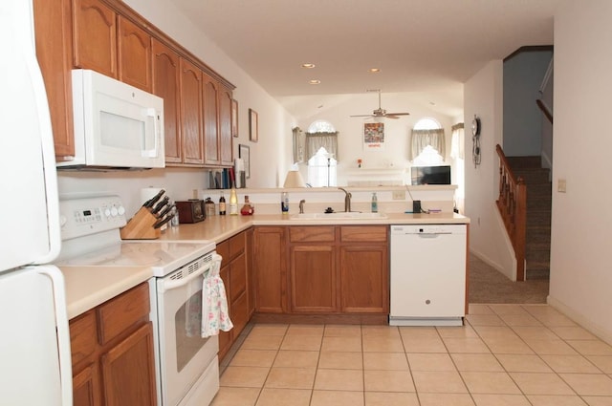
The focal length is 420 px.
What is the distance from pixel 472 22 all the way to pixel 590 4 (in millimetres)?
938

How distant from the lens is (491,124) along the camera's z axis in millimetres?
5406

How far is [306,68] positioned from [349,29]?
1.54 meters

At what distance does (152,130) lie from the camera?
85.7 inches

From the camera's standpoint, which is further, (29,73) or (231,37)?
(231,37)

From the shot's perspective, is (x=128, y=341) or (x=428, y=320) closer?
(x=128, y=341)

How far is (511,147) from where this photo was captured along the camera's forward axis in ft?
20.5

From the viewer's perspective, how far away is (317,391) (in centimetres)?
238

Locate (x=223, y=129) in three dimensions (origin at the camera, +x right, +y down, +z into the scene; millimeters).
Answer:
(-691, -615, 3541)

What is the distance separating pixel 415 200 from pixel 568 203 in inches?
47.0

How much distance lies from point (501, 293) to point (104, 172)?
12.2ft

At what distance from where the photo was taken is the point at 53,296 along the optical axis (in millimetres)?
943

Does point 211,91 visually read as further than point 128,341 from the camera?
Yes

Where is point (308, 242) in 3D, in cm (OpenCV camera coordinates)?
(2, 31, 336)

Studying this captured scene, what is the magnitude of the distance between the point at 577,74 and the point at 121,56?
323 cm

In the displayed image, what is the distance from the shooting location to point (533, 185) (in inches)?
232

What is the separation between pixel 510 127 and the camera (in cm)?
617

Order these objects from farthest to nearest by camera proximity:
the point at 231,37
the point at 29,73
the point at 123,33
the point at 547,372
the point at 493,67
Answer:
the point at 493,67 > the point at 231,37 > the point at 547,372 > the point at 123,33 > the point at 29,73

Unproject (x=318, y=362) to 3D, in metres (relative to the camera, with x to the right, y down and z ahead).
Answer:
(0.08, 1.03, 2.74)

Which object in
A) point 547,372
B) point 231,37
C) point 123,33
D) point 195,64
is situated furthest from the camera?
point 231,37

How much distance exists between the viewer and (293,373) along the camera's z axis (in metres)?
2.60

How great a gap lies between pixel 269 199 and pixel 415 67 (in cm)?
284

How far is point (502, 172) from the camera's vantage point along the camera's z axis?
5156mm
